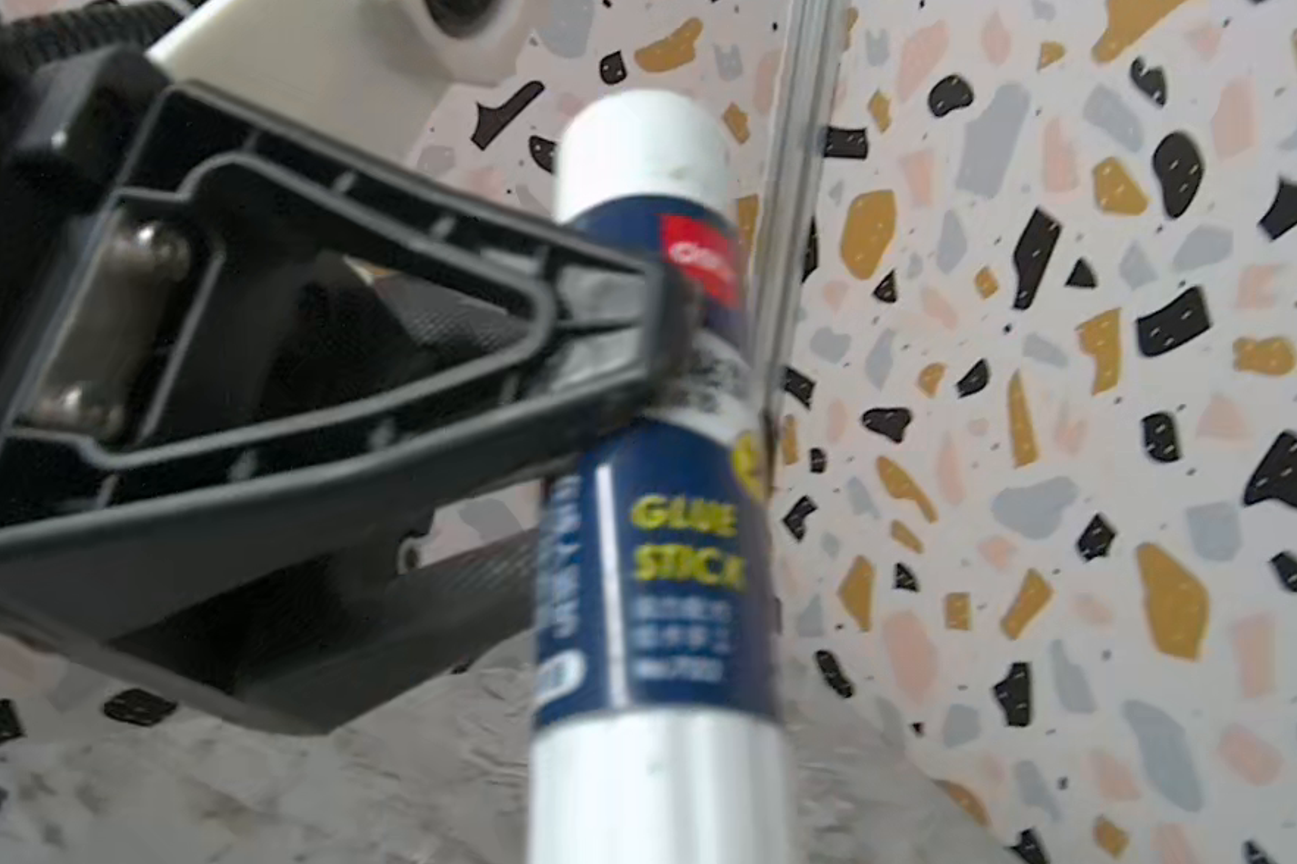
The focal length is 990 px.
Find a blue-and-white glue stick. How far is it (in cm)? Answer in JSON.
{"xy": [660, 760], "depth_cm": 8.6}
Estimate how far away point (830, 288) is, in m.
0.79
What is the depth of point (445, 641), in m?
0.14
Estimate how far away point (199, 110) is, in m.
0.13
